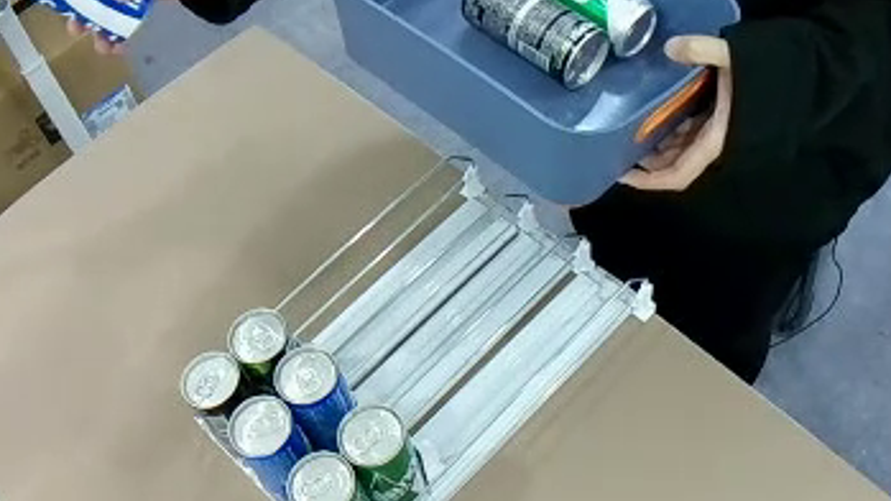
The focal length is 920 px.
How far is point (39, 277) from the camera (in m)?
0.95
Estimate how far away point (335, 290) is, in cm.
91.2
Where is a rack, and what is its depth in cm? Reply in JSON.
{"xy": [455, 313], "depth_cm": 88.5}
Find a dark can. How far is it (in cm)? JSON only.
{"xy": [568, 47], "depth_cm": 64.5}
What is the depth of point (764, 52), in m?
0.59
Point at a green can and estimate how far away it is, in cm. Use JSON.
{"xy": [376, 443], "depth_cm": 67.6}
